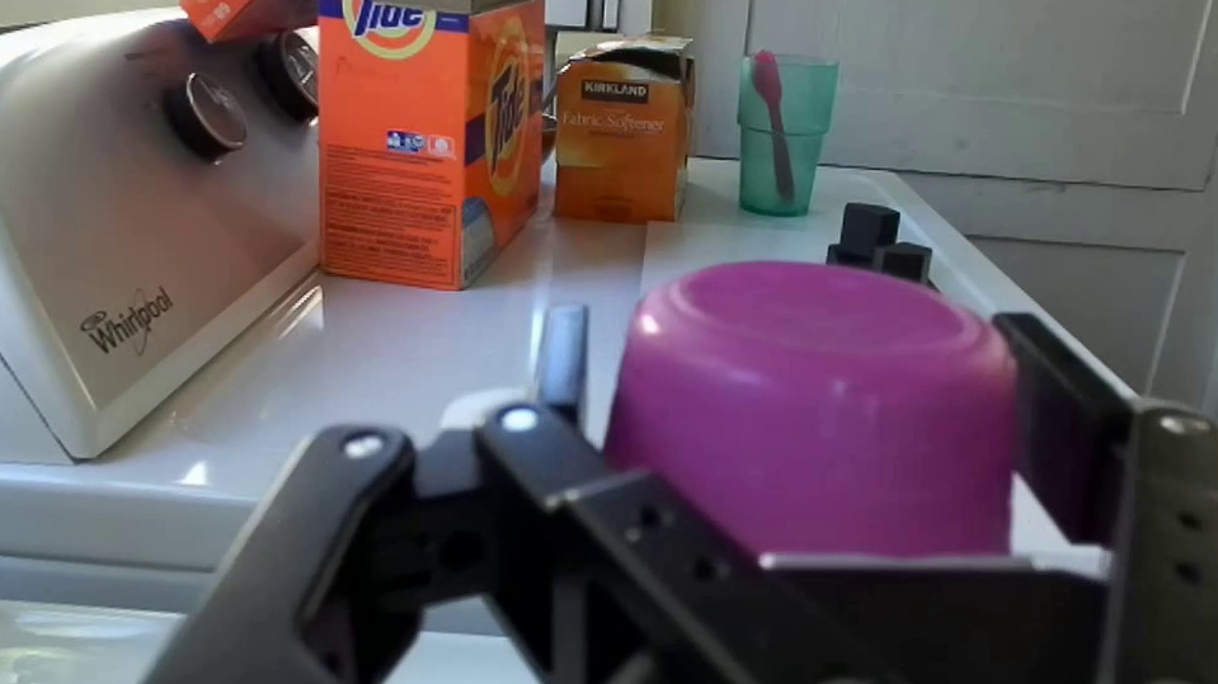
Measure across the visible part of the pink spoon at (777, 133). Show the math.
Real span: about 13.9 cm
Edges: (760, 51), (791, 200)
Span in the image = sqrt((791 - 760)^2 + (200 - 51)^2) = 152 px
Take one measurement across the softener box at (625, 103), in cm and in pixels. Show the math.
Real span: about 15.3 cm
Edges: (624, 221), (626, 39)
Span in the image = sqrt((626 - 624)^2 + (221 - 39)^2) = 182 px
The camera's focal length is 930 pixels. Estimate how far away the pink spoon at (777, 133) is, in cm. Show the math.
Depth = focal length * real span / span in the image = 930 * 13.9 / 152 = 85.0 cm
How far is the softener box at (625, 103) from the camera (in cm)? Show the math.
Depth = focal length * real span / span in the image = 930 * 15.3 / 182 = 78.2 cm
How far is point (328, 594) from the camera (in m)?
0.089
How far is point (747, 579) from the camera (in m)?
0.084
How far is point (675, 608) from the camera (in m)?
0.081
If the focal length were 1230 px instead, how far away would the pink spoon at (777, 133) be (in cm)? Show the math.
Depth = focal length * real span / span in the image = 1230 * 13.9 / 152 = 112.5 cm
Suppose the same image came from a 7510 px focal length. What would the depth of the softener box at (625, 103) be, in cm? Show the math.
Depth = focal length * real span / span in the image = 7510 * 15.3 / 182 = 631.3 cm
